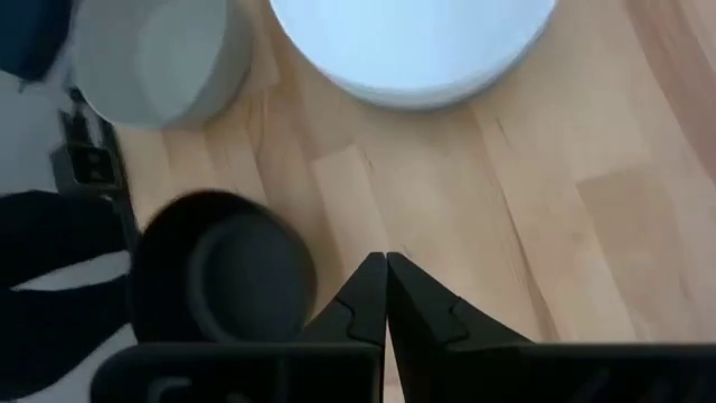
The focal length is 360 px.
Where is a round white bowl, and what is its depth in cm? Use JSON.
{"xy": [162, 49], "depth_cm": 35.5}
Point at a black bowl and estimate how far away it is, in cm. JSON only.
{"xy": [222, 274], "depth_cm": 32.8}
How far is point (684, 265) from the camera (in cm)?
22.9
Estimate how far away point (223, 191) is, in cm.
26.7
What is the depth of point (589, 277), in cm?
24.4
